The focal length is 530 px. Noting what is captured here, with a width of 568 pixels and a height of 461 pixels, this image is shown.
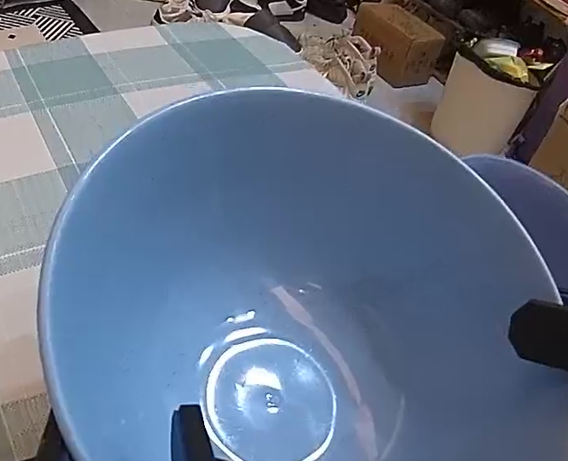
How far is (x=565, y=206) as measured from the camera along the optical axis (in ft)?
1.098

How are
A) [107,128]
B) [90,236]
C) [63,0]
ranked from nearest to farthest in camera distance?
[90,236] → [107,128] → [63,0]

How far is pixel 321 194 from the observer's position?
0.232 metres

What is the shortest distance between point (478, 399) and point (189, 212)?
0.144m

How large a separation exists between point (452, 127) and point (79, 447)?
5.503ft

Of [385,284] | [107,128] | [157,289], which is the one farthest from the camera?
[107,128]

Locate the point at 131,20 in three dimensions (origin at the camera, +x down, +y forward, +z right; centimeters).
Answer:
(-78.9, 176.8, -51.7)

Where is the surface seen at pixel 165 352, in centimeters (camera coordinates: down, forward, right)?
(4.6, 19.0, -4.4)

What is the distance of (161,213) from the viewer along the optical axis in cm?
18.8

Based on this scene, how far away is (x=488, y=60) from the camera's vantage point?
4.710 feet

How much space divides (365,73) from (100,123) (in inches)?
47.81

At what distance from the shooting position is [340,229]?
0.780 feet

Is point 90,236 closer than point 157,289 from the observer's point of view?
Yes

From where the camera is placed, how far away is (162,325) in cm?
19.0

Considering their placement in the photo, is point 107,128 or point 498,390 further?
point 107,128

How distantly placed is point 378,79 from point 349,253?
1.753 m

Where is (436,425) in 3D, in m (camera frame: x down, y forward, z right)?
(0.080, 0.210, 0.071)

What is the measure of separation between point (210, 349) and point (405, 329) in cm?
8.9

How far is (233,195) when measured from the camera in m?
0.216

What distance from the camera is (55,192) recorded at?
372 millimetres

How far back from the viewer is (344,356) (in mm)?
236

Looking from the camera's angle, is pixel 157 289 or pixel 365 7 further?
pixel 365 7

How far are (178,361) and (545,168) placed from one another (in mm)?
1581
